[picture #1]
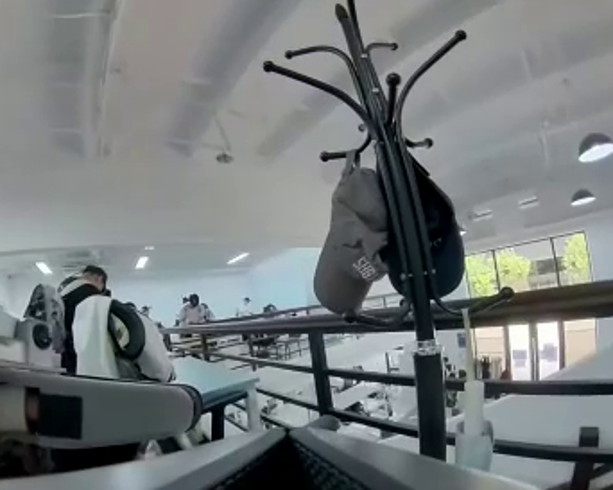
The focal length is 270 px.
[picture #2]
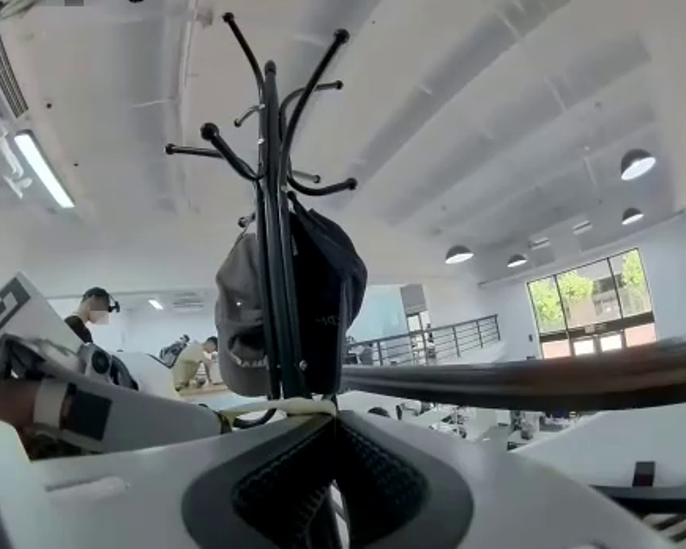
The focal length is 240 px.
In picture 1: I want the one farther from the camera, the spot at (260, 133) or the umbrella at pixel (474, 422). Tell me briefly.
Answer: The spot at (260, 133).
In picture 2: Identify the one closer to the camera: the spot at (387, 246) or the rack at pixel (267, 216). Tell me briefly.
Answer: The rack at pixel (267, 216) sits closer.
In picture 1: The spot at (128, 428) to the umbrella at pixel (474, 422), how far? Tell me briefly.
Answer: 0.47 m or so.
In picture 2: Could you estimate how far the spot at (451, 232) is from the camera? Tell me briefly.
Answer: 5.40 m, roughly.
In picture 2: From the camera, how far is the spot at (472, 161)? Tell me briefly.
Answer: It's roughly 3.64 m from the lens.
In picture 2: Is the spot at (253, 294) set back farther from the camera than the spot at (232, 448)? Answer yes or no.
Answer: Yes
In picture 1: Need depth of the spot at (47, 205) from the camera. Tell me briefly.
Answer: About 2.93 m.
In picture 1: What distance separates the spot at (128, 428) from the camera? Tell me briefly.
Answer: Depth: 0.09 m.
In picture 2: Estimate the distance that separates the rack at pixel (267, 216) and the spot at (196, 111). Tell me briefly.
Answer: Estimated: 2.82 m.
